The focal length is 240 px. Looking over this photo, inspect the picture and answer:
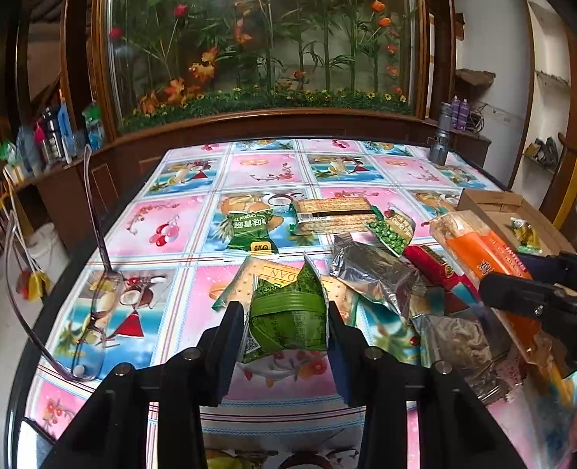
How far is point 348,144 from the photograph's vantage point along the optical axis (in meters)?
0.511

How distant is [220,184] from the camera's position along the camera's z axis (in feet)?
1.197

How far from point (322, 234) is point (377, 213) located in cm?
6.9

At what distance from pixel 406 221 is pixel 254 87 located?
45.52 inches

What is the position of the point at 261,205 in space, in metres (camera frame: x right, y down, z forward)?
(-0.035, -0.038, 0.309)

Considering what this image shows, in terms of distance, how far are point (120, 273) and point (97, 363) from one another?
0.357ft

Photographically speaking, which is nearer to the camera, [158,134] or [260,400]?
[260,400]

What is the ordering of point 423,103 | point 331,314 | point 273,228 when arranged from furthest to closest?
point 423,103 → point 273,228 → point 331,314

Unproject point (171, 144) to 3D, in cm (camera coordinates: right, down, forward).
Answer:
(-58.7, -46.5, 105.4)

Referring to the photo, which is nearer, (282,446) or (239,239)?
(282,446)

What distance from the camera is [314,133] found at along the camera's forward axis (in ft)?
3.855

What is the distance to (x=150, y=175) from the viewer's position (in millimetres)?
411

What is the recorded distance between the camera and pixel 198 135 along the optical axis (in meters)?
1.065

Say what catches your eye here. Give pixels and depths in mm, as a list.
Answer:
- long biscuit pack (334, 214): 253 mm
- tablecloth (175, 314): 177 mm
- green packet (289, 318): 97 mm
- silver pouch (377, 271): 168 mm

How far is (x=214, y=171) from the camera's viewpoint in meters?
0.407

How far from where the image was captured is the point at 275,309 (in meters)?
0.100

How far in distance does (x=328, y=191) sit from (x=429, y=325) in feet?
0.779

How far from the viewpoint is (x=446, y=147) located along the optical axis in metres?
0.447
